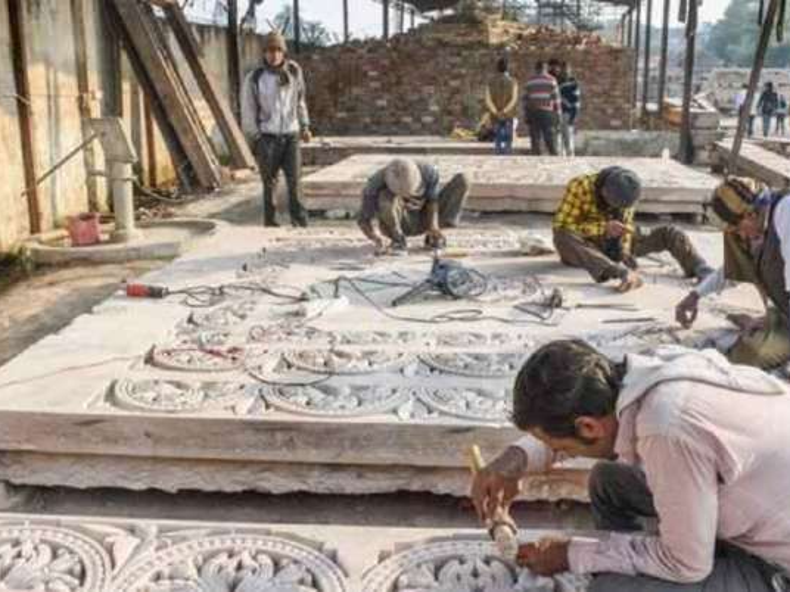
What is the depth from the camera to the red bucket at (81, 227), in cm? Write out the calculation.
Edge pixels: (67, 229), (100, 229)
Actual size across the view ≈ 26.7 cm
Size in pixels = 100 - 67 = 33 px
Focal length ≈ 830 px
Depth = focal length * actual size / size in pixels = 830 * 26.7 / 33 = 671.5 cm
